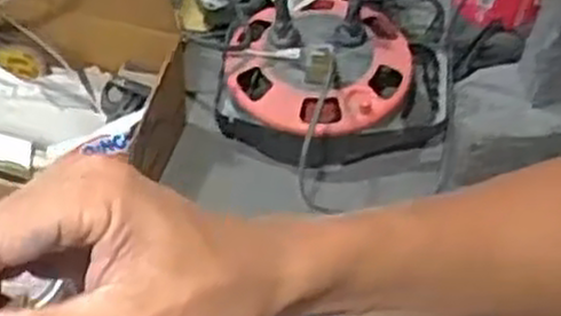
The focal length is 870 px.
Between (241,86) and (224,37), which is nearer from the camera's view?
(241,86)

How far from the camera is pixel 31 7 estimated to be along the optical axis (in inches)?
36.75

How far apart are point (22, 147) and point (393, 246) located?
0.618 m

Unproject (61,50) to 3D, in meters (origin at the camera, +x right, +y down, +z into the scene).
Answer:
(-0.255, -0.126, 1.007)

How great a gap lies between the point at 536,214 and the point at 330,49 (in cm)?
56.9

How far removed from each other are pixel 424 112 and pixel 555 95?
0.191 m

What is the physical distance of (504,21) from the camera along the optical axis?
0.982m

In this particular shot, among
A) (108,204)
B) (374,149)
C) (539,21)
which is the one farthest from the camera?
(374,149)

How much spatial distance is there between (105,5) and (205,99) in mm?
203

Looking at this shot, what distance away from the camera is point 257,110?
0.969 metres

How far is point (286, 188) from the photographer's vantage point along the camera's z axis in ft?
3.318

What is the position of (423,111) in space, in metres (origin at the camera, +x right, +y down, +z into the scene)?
(0.167, -0.054, 1.104)

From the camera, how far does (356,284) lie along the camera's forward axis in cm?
35.9

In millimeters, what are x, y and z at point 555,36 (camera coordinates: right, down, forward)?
(249, -110, 877)

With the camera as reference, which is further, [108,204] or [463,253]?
[463,253]

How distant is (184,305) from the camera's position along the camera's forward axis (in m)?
0.298

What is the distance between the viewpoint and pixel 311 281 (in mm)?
339

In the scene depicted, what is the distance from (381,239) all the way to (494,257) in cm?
5.2

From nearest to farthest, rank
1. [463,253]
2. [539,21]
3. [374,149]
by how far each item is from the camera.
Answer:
[463,253] < [539,21] < [374,149]

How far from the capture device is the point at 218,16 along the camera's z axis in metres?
1.093

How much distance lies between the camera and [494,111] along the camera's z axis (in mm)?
965

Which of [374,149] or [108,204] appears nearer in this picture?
[108,204]

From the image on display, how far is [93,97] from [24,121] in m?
0.106
